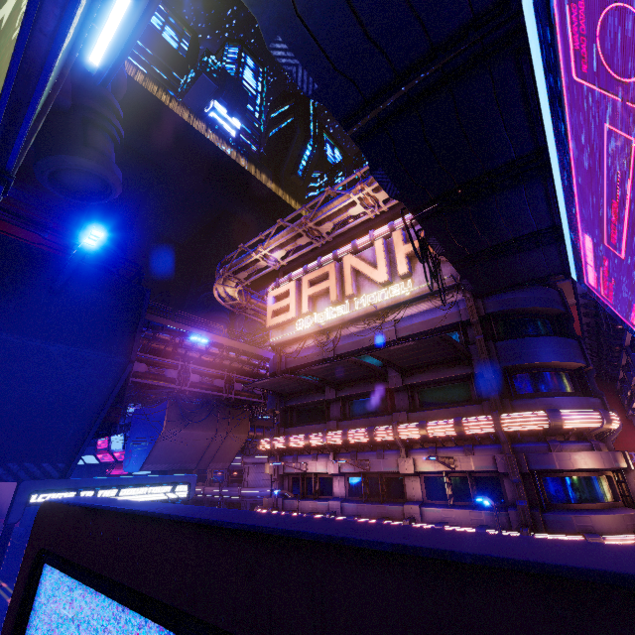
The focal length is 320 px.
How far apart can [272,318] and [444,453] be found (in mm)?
16020

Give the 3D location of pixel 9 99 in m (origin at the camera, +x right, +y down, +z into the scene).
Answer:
(-4.75, -3.35, 4.89)

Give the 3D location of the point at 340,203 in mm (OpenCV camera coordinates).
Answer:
(1610, -7844, 21922)

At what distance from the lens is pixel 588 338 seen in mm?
21922

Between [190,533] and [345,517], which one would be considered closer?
[190,533]

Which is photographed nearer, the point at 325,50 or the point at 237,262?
the point at 325,50

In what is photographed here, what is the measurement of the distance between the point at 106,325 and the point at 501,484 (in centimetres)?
1787

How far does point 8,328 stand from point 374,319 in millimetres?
17620

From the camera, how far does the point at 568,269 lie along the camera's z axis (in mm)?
14562

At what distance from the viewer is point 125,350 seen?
10.3 metres

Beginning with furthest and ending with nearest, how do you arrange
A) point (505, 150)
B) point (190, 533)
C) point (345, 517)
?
1. point (345, 517)
2. point (505, 150)
3. point (190, 533)

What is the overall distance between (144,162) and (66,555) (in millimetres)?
82461

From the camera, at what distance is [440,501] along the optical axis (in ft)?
53.9

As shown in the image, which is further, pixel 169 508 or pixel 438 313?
pixel 438 313

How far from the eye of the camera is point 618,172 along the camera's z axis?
6465mm

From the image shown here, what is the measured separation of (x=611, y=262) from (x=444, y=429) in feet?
33.1

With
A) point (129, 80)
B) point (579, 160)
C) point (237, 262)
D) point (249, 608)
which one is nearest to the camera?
point (249, 608)

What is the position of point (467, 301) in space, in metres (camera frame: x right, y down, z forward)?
(8.48, -0.92, 17.91)

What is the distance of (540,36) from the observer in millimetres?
5836

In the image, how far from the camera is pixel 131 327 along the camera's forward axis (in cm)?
1060

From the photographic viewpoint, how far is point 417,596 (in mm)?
633

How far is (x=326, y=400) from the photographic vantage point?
2244 cm

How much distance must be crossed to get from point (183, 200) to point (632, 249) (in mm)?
86303
